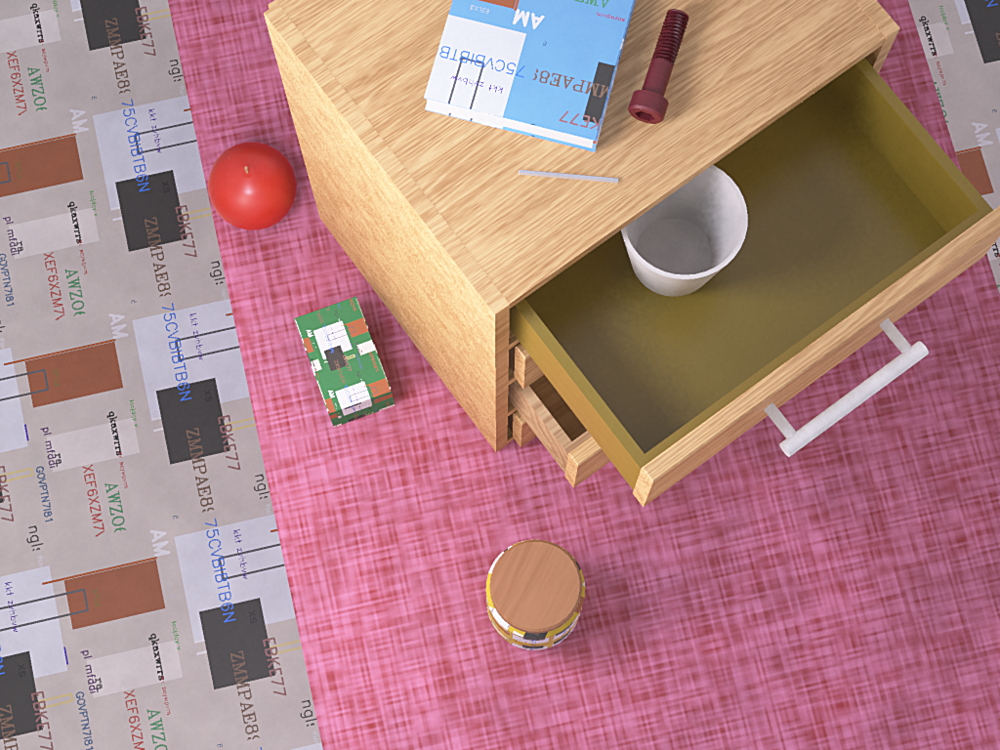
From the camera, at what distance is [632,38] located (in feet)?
4.294

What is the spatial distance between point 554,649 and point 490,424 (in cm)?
20.1

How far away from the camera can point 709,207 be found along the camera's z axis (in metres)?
1.345

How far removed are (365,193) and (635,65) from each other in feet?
0.760

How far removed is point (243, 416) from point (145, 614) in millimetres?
273

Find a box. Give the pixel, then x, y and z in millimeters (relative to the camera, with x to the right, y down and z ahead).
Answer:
(345,361), at (-131, -11, 1636)

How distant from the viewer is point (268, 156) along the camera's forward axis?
1670 mm

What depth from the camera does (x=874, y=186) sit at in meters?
1.389

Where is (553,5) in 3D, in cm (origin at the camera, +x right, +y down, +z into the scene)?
(3.6, -24.7, 129.2)

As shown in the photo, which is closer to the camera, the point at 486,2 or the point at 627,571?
the point at 486,2

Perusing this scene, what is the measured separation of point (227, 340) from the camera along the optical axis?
8.062 ft

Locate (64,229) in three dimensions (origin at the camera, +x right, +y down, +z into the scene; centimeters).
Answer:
(-56.0, -18.7, 249.4)

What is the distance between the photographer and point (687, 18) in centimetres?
129.7

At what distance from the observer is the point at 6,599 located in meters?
2.375

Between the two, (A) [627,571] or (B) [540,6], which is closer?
(B) [540,6]

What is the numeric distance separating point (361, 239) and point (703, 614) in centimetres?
42.7

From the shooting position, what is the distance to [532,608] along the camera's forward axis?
5.015 ft

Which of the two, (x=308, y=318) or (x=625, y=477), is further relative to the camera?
(x=308, y=318)
